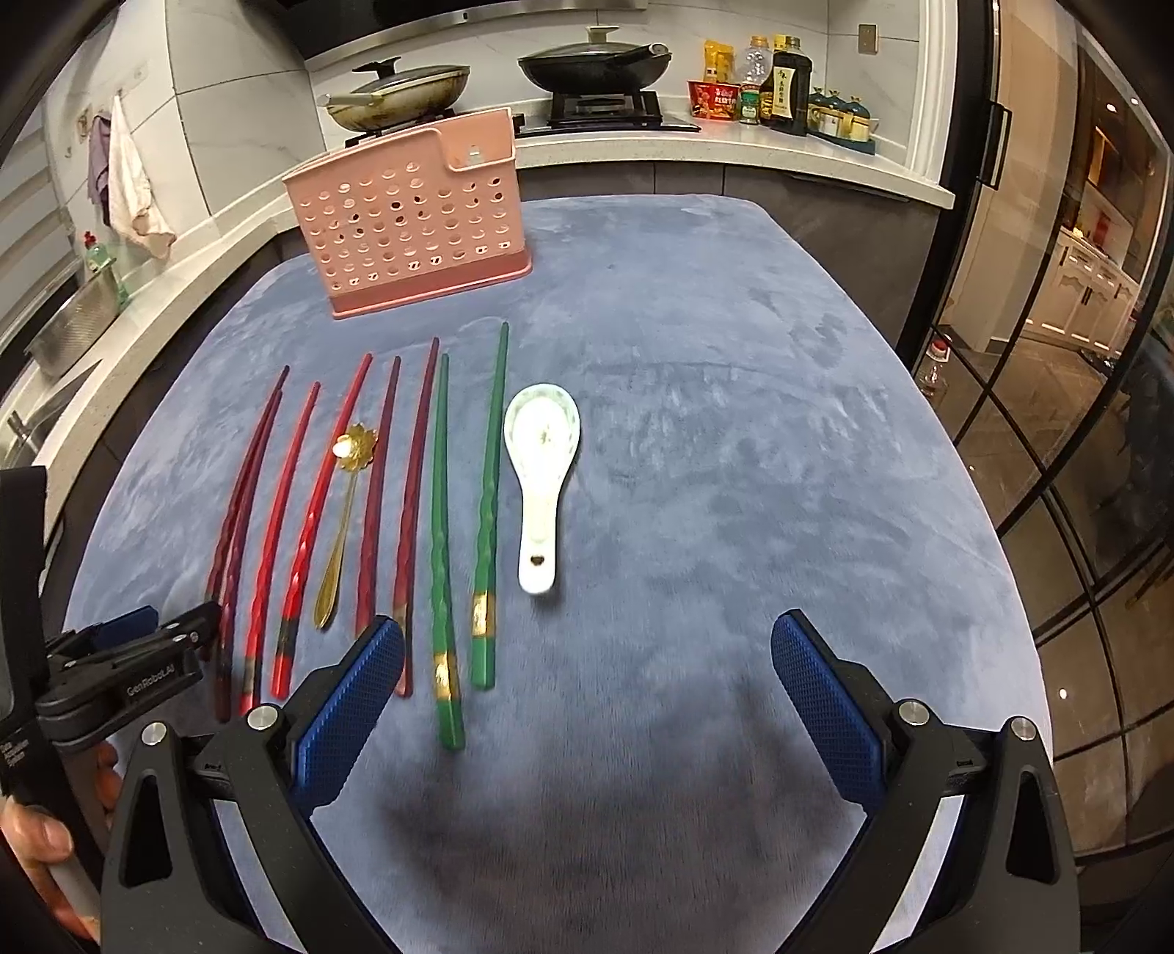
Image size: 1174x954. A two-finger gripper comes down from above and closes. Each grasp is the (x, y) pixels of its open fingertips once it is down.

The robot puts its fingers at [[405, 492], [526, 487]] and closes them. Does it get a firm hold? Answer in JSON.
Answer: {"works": false, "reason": "finger_hits_object"}

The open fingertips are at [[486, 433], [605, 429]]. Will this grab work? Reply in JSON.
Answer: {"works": true}

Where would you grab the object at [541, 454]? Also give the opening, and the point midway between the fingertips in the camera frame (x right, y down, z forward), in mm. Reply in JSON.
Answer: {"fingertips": [[486, 473], [599, 470]], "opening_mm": 55, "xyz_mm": [-23, -10, 218]}

